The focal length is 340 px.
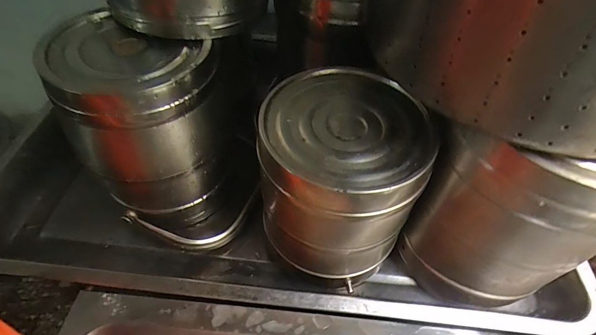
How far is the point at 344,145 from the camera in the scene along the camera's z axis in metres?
0.237

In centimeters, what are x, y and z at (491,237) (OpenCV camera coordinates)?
(15.4, 5.6, 27.0)

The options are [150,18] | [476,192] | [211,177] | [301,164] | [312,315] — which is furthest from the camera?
[312,315]

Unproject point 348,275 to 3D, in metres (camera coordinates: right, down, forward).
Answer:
(0.045, 0.096, 0.302)

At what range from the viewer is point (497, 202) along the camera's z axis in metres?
0.249

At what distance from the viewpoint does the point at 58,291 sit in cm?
45.5

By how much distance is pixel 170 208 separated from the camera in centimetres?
33.9

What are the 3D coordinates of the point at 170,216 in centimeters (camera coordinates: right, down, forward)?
(-13.4, 5.2, 35.8)

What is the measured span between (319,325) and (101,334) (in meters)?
0.275

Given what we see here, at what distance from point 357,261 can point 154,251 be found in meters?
0.216

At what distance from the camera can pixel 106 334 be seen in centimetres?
43.0

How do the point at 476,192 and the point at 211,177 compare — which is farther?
the point at 211,177

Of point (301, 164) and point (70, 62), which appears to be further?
point (70, 62)

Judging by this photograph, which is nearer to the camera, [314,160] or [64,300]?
[314,160]

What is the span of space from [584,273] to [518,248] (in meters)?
0.106

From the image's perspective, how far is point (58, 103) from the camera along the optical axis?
0.816 feet

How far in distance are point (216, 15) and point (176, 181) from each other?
145mm

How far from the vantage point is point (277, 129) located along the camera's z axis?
241 millimetres

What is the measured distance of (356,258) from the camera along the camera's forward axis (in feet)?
0.909

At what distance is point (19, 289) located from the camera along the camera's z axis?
0.441 meters

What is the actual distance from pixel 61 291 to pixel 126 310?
97 millimetres

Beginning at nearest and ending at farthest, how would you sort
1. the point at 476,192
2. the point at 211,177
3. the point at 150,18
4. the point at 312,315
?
the point at 476,192 < the point at 150,18 < the point at 211,177 < the point at 312,315

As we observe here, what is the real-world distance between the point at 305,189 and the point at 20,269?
26.6 centimetres
